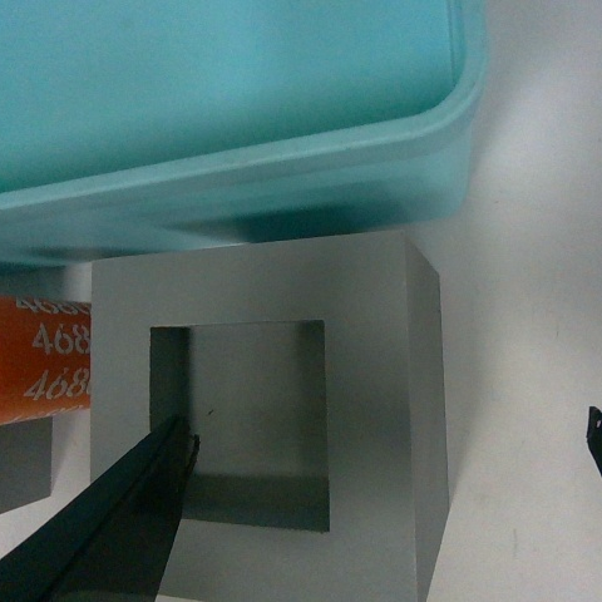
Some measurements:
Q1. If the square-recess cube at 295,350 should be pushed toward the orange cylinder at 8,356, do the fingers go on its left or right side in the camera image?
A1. right

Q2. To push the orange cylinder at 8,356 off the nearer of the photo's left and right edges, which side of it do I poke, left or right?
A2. right

